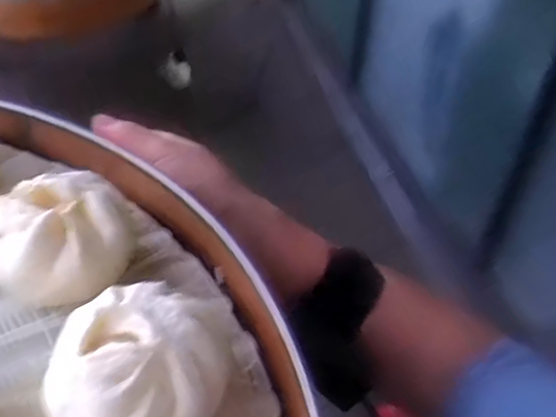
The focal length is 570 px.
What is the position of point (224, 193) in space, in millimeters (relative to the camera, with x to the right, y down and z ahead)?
(-35, -9, 360)

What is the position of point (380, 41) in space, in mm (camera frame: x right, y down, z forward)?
(375, -621, 2154)

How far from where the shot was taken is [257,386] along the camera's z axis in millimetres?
250

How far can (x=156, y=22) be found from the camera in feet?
5.376

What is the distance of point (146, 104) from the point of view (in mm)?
1776

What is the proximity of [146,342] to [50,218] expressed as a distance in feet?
0.262

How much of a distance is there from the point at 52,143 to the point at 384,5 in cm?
194.6

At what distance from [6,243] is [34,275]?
2.2 centimetres

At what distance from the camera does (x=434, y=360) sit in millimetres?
352

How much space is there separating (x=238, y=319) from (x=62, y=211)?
98 millimetres

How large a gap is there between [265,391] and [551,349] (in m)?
1.148

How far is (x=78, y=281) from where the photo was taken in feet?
0.827

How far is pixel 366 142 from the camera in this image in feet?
7.964

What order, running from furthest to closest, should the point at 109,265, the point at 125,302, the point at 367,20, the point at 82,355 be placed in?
the point at 367,20
the point at 109,265
the point at 125,302
the point at 82,355

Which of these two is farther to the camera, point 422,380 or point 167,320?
point 422,380

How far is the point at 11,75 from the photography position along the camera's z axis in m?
1.652

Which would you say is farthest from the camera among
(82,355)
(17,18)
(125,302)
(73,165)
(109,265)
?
(17,18)

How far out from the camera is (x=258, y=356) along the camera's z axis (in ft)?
0.859

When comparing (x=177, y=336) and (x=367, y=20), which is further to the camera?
(x=367, y=20)

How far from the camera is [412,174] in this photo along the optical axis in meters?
2.086

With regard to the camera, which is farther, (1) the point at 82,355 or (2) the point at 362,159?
(2) the point at 362,159

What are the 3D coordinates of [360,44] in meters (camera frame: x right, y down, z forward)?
(0.328, -0.662, 2.329)

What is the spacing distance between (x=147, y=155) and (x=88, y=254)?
0.444 feet
